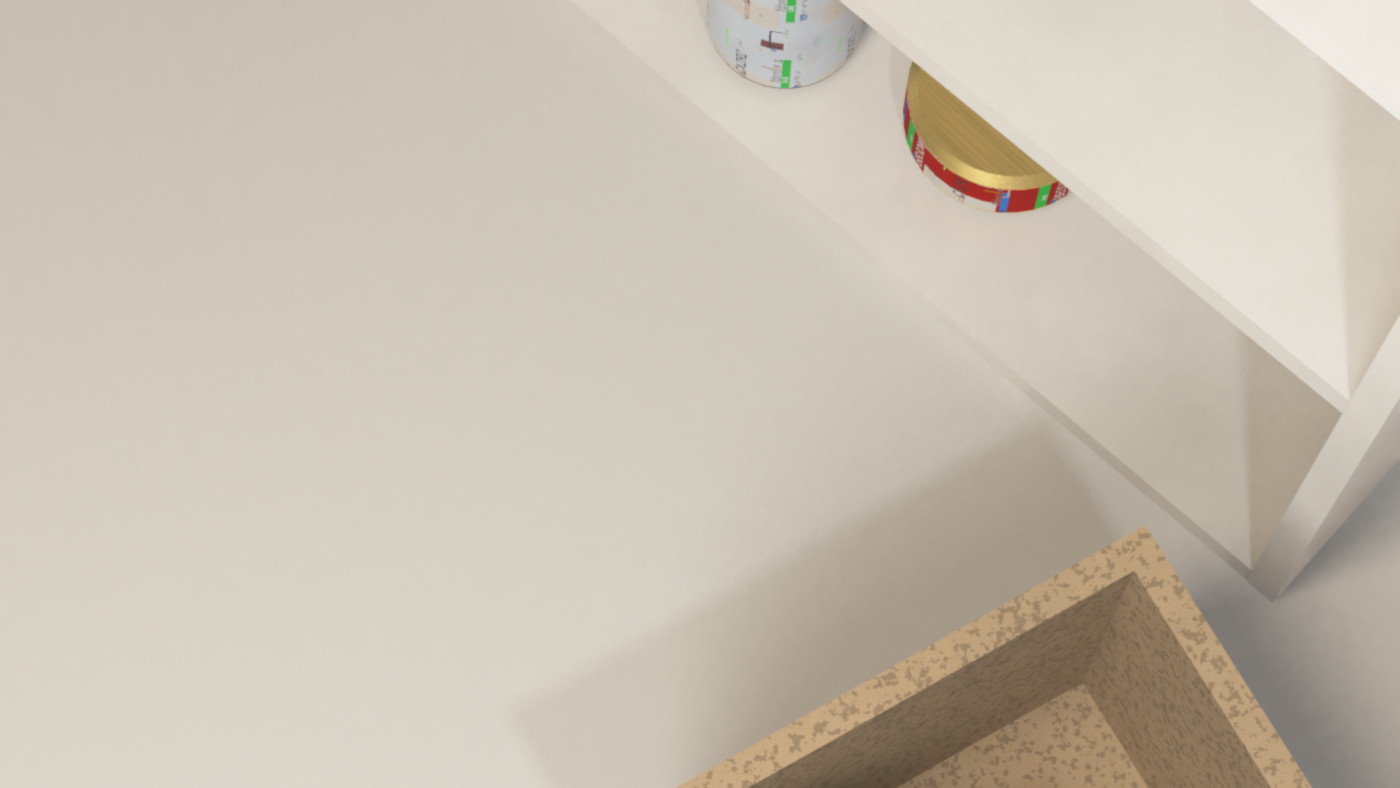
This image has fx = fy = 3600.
Q1. Tell me the distance from the camera to the point at x=907, y=194. (in metres) Digits only.
A1. 1.49

Q2. Distance of the point at x=1132, y=50 from the lens in metres? Digits only.
A2. 1.28

Q3. Estimate depth: the point at x=757, y=332. (in metres) Digits only.
A3. 1.49

Q4. how far away is the point at x=567, y=346 from the camera in this shot
(in metres) Digits only.
A4. 1.49

